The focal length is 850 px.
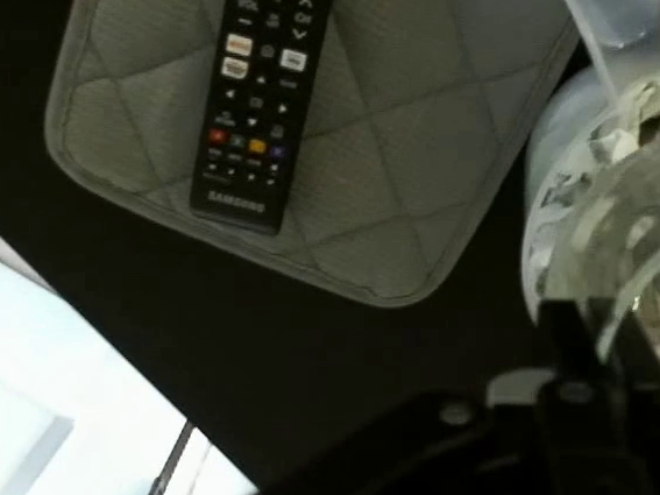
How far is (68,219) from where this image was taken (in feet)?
1.480

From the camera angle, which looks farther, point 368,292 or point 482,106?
point 368,292

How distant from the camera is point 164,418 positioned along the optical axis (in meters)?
1.164

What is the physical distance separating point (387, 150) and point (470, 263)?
77 millimetres

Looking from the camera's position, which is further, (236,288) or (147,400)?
(147,400)

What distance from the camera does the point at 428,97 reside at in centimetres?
39.9

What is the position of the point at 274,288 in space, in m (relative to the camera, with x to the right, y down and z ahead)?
(-0.029, 0.022, 0.456)

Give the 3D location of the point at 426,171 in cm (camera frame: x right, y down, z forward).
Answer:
(4.8, -3.7, 41.5)

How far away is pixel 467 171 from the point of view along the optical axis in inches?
16.25

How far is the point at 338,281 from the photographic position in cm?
44.7

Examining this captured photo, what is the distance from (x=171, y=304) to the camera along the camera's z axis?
1.527 ft

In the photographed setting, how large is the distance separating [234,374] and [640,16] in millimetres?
291

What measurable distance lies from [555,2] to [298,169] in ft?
0.470

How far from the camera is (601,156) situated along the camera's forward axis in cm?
29.3

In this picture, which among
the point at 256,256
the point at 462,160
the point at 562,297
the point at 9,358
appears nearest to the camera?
the point at 562,297

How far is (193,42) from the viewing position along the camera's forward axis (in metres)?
0.401

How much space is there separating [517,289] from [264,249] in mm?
134

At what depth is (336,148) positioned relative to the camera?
1.359ft

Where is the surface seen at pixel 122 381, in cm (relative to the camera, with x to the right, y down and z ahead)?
(-26.6, 17.5, 114.5)

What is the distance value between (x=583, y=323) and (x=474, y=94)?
25.8 cm

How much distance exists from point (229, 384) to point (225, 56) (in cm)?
19.0

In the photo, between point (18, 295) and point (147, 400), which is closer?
point (147, 400)

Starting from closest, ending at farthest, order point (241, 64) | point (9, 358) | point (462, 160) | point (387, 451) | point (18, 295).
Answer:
point (387, 451)
point (241, 64)
point (462, 160)
point (9, 358)
point (18, 295)
